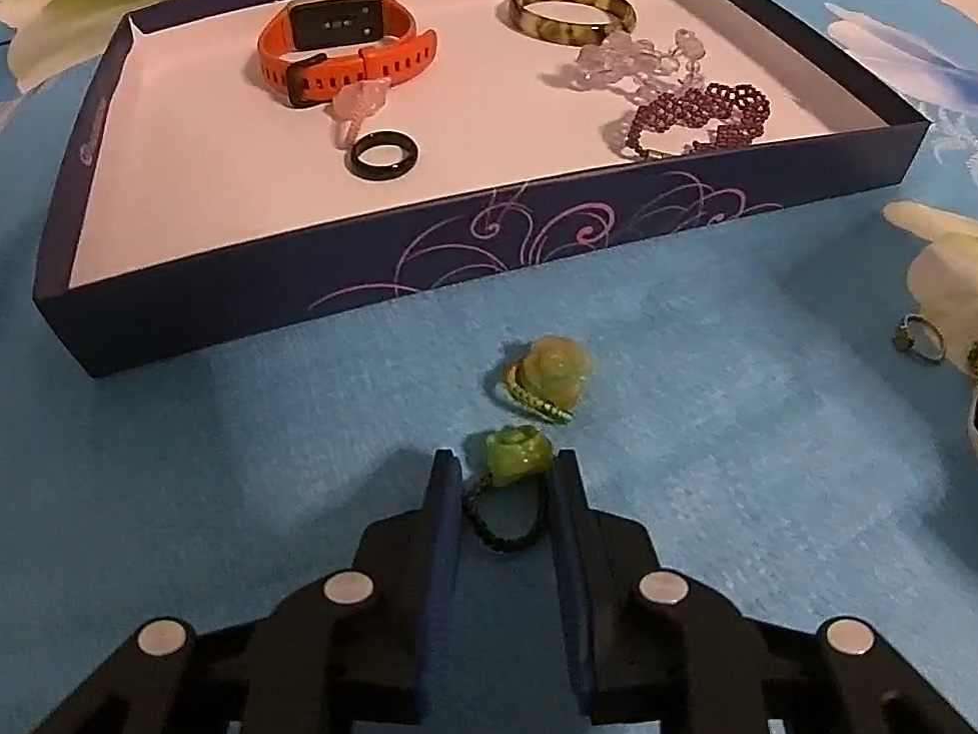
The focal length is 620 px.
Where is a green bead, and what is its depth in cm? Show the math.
Position in the image: (515, 454)
Opposite edges: (486, 463), (549, 442)
Size in pixels = √((549 - 486)² + (463 - 442)²) = 66 px
True size ≈ 1.4 cm
Distance = focal length × true size / size in pixels = 620 × 1.4 / 66 = 13.2 cm
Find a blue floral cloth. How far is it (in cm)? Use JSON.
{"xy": [782, 485], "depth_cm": 13.1}
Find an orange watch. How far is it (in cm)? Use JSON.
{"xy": [370, 19], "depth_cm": 24.0}
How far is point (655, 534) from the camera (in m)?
0.123
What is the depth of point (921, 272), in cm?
17.9
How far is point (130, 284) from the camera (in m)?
0.123
